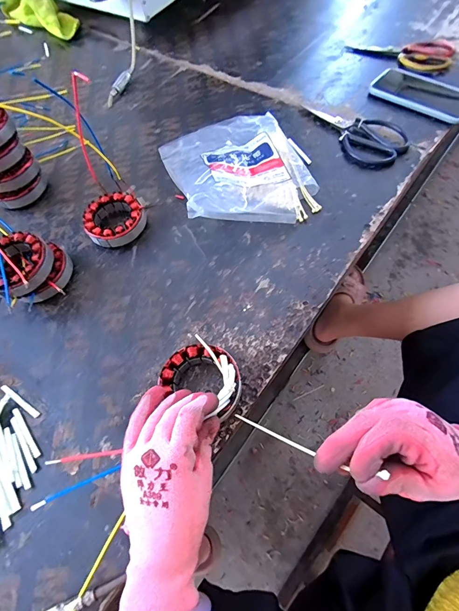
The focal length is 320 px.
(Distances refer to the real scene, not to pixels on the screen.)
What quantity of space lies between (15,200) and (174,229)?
27.5 centimetres

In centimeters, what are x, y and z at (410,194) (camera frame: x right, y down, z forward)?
(53.6, -33.0, 95.9)

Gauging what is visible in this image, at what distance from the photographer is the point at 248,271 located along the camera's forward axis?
43.4 cm

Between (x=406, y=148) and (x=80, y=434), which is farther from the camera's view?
(x=406, y=148)

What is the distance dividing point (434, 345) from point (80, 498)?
553 millimetres

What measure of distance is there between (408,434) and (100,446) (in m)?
0.297

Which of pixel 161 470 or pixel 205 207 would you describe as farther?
pixel 205 207

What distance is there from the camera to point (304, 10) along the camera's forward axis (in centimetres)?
74.8

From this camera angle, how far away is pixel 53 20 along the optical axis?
75.4cm

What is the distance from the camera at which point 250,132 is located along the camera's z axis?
0.548 metres

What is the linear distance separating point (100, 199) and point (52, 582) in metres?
0.457

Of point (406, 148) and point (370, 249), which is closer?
point (406, 148)

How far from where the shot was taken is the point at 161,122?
60.5 centimetres

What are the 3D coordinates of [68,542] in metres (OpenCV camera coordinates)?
(-0.155, 0.230, 0.313)

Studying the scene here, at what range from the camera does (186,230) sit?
0.481 m

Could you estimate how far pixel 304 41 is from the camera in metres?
0.693

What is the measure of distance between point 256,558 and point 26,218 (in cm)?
86.0

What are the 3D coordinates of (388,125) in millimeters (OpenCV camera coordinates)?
(259, -294, 527)

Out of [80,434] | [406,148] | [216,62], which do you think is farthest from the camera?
[216,62]

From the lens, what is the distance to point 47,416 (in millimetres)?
369

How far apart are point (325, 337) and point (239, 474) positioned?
0.414m

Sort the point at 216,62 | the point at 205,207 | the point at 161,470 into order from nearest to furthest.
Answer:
the point at 161,470
the point at 205,207
the point at 216,62

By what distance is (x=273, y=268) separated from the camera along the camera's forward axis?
1.421ft
